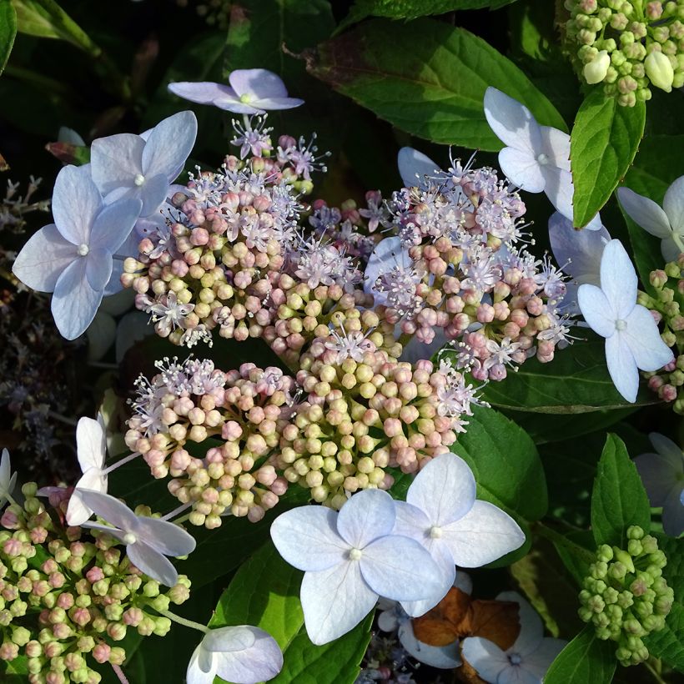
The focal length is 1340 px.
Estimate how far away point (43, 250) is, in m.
0.259
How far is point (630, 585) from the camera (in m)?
0.249
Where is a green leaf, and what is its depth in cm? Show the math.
Position in the image: (427, 78)
Edge pixels: (307, 56), (560, 116)
Size in the image = √((560 - 307)² + (116 - 56)²) = 260 px
Real size ≈ 5.4 cm
Distance from the camera = focal length × real size / size in the image = 1340 × 5.4 / 260 = 27.8 cm
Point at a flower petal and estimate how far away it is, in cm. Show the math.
Position in the image: (334, 601)
Edge pixels: (309, 637), (359, 565)
Size in the image = √((359 - 309)² + (637 - 565)²) = 88 px
Real size ≈ 1.5 cm
Distance from the camera = focal length × real size / size in the image = 1340 × 1.5 / 88 = 22.8 cm
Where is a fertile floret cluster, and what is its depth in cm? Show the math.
Position in the image: (627, 594)
Edge pixels: (622, 664), (634, 525)
Size in the image = √((634 - 622)² + (664 - 525)²) = 140 px
Real size ≈ 2.6 cm
Distance from the camera = focal length × real size / size in the image = 1340 × 2.6 / 140 = 24.9 cm
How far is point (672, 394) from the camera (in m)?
0.258
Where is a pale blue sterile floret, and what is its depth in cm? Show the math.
Position in the image: (76, 249)
Edge pixels: (59, 331), (89, 168)
Size in the image = √((89 - 59)² + (331 - 168)²) = 166 px
Real size ≈ 3.1 cm
Distance from the camera = focal length × real size / size in the image = 1340 × 3.1 / 166 = 25.0 cm
